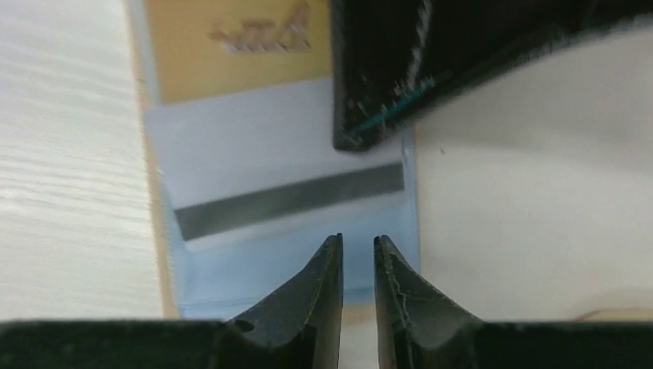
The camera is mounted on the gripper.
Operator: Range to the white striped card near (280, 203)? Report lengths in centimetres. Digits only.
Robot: 16.4
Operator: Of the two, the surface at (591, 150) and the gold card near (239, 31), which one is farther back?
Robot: surface at (591, 150)
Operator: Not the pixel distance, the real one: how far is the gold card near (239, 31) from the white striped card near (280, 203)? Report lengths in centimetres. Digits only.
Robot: 6.2
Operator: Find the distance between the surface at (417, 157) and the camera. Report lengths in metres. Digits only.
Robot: 0.179
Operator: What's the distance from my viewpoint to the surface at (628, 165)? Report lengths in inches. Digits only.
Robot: 7.7
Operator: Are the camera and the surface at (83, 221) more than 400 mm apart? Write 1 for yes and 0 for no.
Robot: 0
